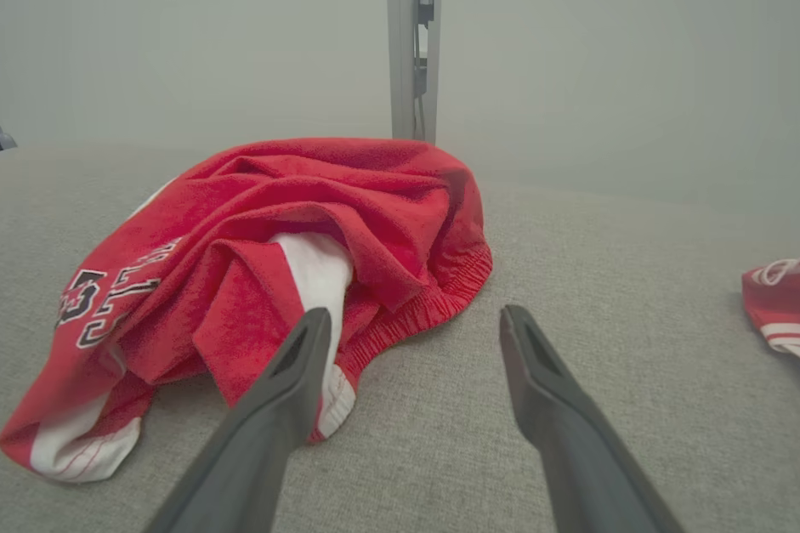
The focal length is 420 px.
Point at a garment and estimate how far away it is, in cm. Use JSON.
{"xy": [273, 231], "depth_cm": 16.5}
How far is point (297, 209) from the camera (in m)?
0.164
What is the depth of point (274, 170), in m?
0.203
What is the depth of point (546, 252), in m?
0.287
